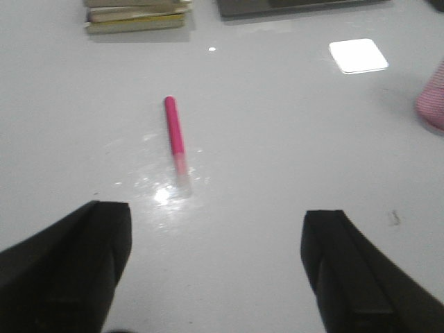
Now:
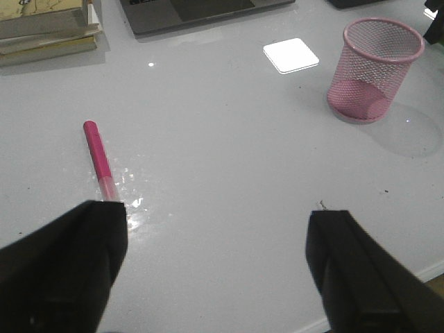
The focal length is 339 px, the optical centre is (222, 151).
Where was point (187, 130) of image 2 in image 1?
[262, 118]
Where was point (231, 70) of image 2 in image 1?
[313, 63]
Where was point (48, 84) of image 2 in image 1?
[135, 56]
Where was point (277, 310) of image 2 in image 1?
hidden
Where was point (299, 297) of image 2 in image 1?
hidden
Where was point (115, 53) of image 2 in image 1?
[200, 32]
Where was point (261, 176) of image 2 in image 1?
[332, 177]
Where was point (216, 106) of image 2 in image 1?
[293, 98]
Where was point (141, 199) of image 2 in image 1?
[210, 179]
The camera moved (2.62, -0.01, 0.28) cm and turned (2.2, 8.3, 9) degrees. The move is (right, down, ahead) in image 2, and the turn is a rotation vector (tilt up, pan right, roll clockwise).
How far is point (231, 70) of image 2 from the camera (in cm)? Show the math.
Match in image 1: (313, 63)
Lens distortion: small
Without the rotation = (313, 63) rotated by (-2.2, -8.3, -9) degrees = (248, 70)
Shift in x = 248 - 231 = 17 px
Pixels from centre = 248 - 222 = 26 px
Depth = (focal length × move right - pixels from centre × move ahead) / shift = (339 × 2.62 - 26 × 0.28) / 17 = (888.18 - 7.28) / 17 = 880.9 / 17 = 51.8 cm
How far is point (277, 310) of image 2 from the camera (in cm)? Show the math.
Match in image 1: hidden, so can't triangulate
Depth by eye ≈ 30.1 cm
